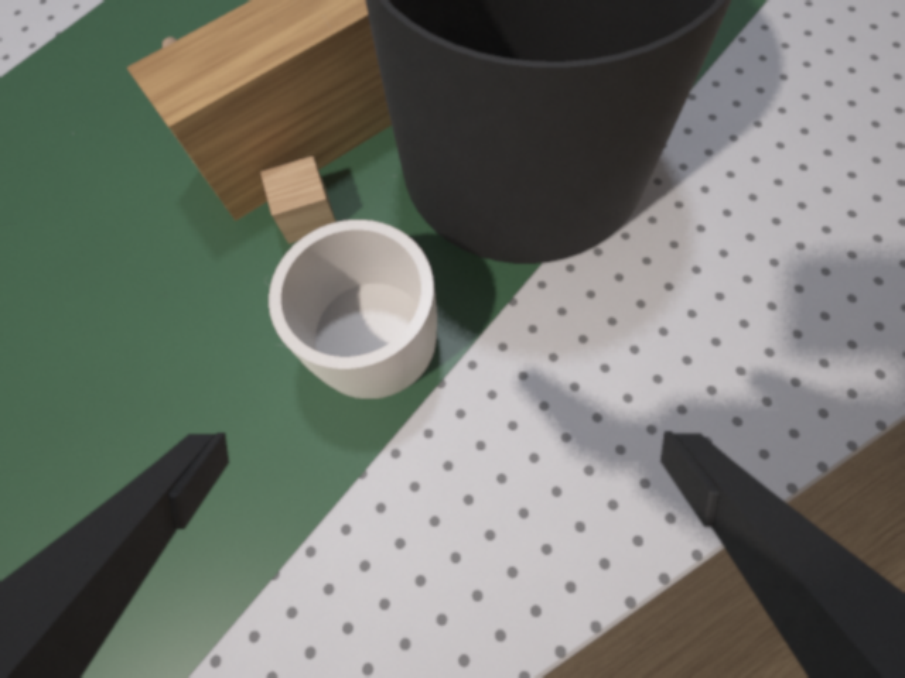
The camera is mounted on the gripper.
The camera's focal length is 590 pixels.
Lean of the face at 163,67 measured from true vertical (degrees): 90°
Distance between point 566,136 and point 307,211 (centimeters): 14.1 cm
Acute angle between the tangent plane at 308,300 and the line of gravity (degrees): 3°
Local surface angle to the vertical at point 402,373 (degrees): 3°
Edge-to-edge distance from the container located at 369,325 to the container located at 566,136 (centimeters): 3.1 cm
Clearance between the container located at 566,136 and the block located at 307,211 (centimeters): 4.2 cm
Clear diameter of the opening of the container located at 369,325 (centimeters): 5.8 cm
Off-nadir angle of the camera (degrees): 22°
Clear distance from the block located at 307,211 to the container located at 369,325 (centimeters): 3.4 cm
